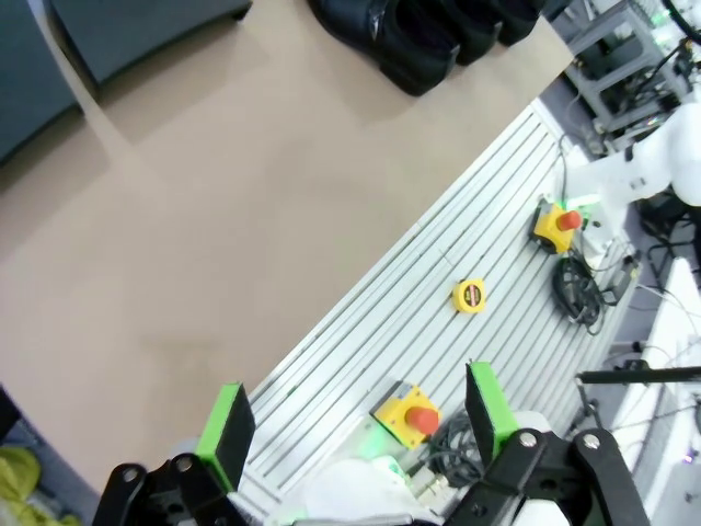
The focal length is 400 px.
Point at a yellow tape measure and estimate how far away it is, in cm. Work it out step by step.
Position in the image: (471, 296)
Edges: (468, 278), (468, 312)
Span in pixels = 312 - 278 = 34 px
Physical span: about 5.9 cm
Depth = focal length * physical span / span in pixels = 400 * 5.9 / 34 = 69.4 cm
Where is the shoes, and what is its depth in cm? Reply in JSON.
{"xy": [439, 33], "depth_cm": 48.6}
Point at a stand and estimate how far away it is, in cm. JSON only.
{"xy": [111, 33], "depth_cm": 32.4}
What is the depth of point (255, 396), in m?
0.54
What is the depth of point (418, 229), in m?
0.68
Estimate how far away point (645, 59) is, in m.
1.64
